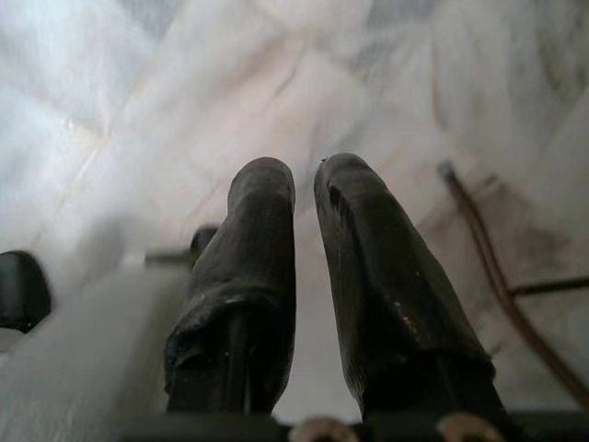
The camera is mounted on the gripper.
1. Can you measure pixel <212, 203> to pixel <51, 244>? I need it in cm.
26.3
2. Let me check the distance from pixel <393, 41> to pixel <414, 232>. I need it in cm.
68.3
3. How far off is pixel <241, 90> from pixel <436, 44>? I need it in cm.
36.7
4. Pixel <414, 232> — depth? I need it in cm.
7.5
